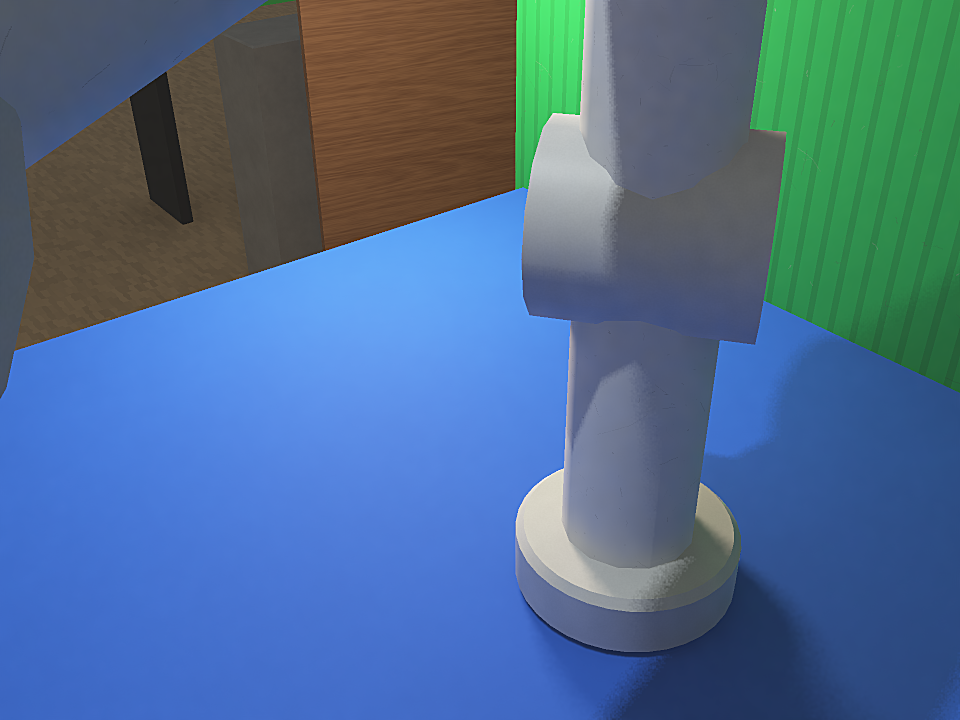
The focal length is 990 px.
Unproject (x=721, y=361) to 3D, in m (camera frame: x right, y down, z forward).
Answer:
(0.169, 0.001, 0.693)

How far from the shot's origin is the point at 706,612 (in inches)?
18.55

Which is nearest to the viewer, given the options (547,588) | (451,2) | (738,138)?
(738,138)

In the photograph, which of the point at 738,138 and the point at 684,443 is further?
the point at 684,443

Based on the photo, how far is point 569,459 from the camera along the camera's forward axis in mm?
471

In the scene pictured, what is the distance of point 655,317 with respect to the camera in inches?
15.54

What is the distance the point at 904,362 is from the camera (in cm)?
68.3

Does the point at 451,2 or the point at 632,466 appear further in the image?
the point at 451,2

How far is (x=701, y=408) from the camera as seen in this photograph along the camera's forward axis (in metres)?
0.44

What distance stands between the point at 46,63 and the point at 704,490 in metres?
0.44

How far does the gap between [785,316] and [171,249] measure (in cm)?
233.7

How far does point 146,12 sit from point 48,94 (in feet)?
0.07

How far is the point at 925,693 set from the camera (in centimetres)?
45.4

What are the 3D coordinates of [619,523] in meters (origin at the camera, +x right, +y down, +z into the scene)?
(0.065, 0.076, 0.460)

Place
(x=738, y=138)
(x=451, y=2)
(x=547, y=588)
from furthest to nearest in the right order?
(x=451, y=2) > (x=547, y=588) > (x=738, y=138)

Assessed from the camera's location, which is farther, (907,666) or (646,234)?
(907,666)

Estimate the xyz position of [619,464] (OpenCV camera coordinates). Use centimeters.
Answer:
(6.2, 4.7, 44.3)

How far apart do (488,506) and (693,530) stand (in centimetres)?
12.4

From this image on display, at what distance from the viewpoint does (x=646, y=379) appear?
1.366ft

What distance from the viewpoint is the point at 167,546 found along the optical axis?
1.776ft

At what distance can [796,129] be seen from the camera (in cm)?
68.9

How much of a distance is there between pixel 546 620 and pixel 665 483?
0.316 feet

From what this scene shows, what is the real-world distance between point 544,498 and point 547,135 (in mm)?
204
